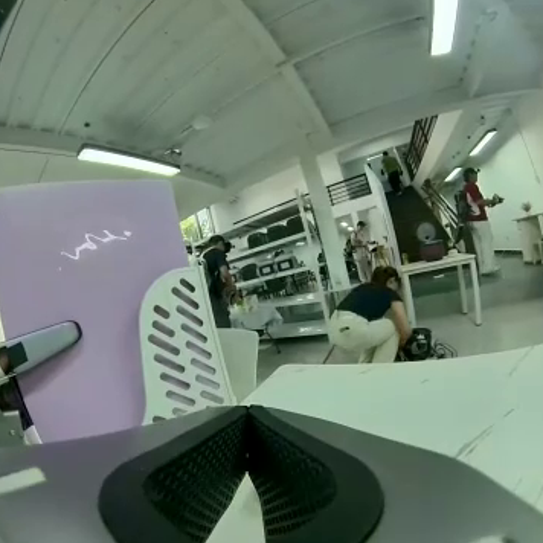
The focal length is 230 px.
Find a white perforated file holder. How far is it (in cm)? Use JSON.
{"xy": [185, 354], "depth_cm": 28.4}
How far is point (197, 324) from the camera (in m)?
0.305
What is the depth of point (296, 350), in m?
2.898
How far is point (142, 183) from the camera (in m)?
0.289
